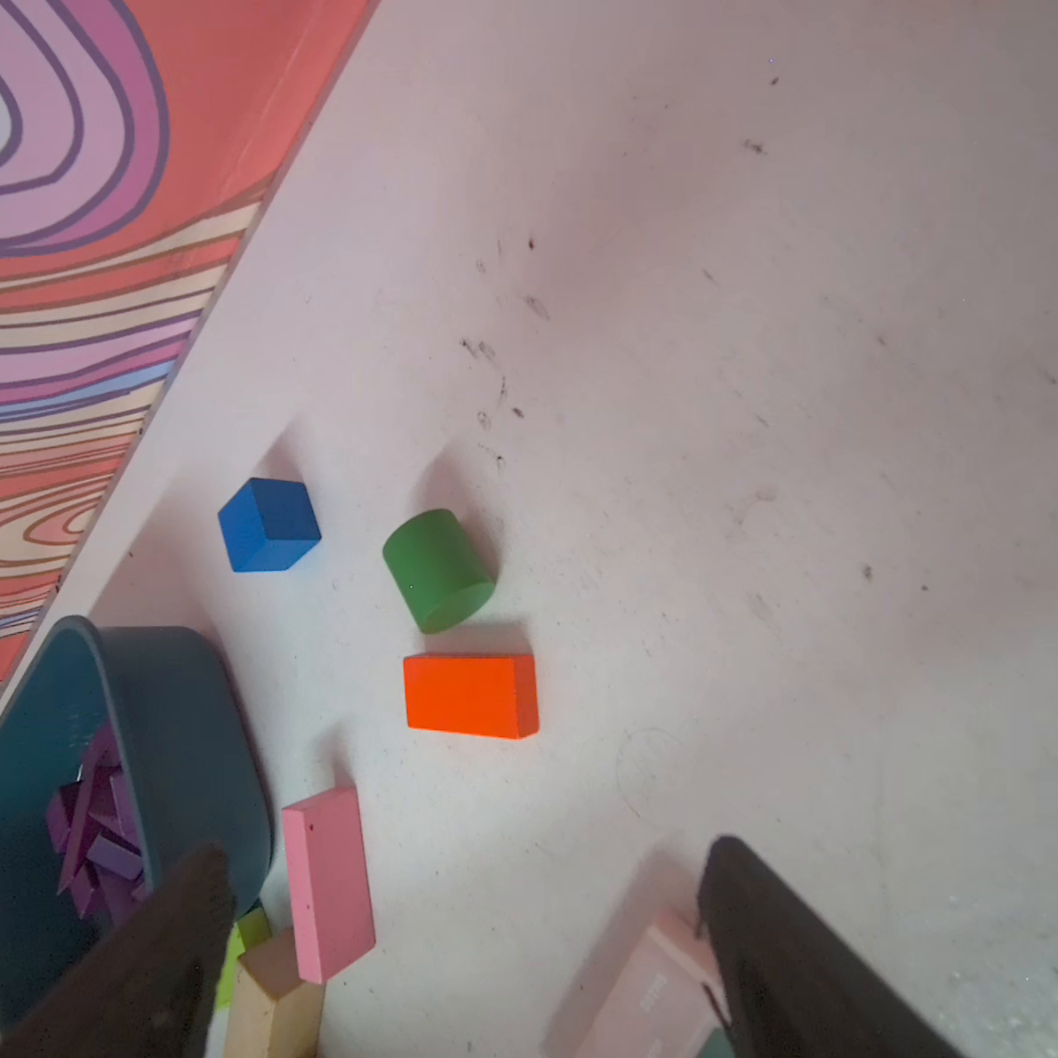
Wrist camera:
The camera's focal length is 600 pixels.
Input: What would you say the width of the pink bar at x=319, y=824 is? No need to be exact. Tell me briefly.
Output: roughly 3 centimetres
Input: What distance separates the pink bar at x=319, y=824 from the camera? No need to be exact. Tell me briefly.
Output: 24 centimetres, roughly.
